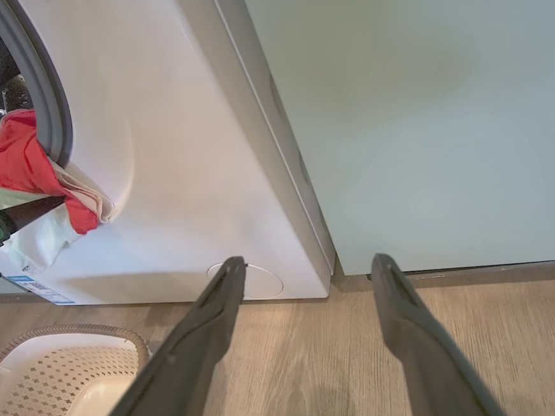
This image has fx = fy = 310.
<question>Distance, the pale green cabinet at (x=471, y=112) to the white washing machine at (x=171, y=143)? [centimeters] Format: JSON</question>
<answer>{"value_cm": 23.7}</answer>
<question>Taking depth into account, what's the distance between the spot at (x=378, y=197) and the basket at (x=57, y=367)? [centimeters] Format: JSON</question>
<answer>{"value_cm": 55.1}</answer>
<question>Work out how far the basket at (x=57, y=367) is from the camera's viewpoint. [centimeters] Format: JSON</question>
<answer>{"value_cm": 49.5}</answer>
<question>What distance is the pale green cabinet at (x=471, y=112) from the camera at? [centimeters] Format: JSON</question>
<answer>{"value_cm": 20.9}</answer>
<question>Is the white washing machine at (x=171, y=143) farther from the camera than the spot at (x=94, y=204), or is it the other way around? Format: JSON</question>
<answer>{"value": "spot at (x=94, y=204)"}</answer>
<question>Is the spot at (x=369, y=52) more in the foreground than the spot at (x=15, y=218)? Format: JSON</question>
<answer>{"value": true}</answer>
